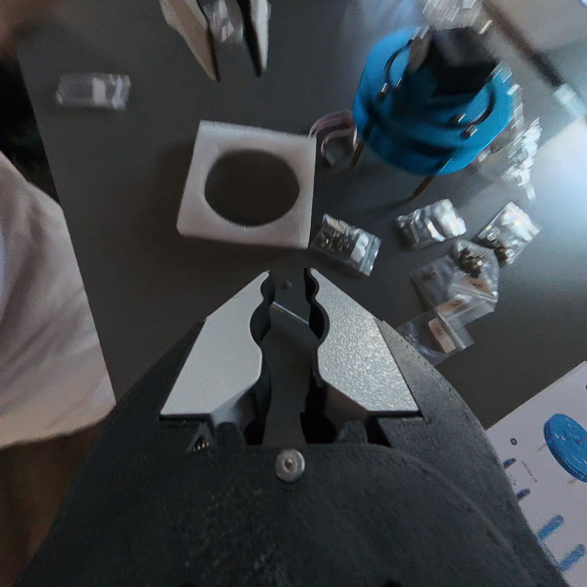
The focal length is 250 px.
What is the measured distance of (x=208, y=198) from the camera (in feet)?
0.769

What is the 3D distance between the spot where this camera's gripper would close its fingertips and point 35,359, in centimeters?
31.0

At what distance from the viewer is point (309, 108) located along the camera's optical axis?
27.5 cm

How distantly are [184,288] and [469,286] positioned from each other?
25.5 centimetres

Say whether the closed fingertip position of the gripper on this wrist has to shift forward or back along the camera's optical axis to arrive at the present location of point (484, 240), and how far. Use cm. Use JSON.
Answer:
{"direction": "forward", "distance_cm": 9.4}

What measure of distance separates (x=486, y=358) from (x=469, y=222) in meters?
0.135

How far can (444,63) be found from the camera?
0.165 m

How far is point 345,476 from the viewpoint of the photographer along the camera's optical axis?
0.159 feet

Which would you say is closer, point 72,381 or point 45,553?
point 45,553

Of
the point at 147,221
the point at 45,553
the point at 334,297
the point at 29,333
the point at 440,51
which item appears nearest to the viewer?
the point at 45,553

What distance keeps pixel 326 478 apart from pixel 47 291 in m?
0.344

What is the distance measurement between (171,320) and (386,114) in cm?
22.9

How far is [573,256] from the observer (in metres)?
0.251

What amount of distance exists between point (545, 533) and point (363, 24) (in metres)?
0.545

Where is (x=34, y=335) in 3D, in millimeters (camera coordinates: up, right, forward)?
(-43, -266, 253)

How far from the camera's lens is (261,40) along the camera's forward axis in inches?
6.78

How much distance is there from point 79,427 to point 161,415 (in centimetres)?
53.7

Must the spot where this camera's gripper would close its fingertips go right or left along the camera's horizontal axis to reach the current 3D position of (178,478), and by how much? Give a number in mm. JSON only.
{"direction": "left", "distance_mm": 21}

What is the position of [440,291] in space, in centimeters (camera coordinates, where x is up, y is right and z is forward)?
(0.2, 13.5, 22.6)

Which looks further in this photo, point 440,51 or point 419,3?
point 419,3

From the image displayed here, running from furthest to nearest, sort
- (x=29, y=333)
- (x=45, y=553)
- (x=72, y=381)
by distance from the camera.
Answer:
(x=72, y=381), (x=29, y=333), (x=45, y=553)

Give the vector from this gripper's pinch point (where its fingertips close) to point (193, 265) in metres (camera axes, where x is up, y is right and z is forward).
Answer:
(0.011, -0.087, 0.063)

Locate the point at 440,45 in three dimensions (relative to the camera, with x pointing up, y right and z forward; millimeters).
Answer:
(167, 99, 166)

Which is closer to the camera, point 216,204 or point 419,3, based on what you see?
point 216,204

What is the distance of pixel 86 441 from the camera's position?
1015 millimetres

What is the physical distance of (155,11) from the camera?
0.962 ft

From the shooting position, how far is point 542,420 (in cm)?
20.3
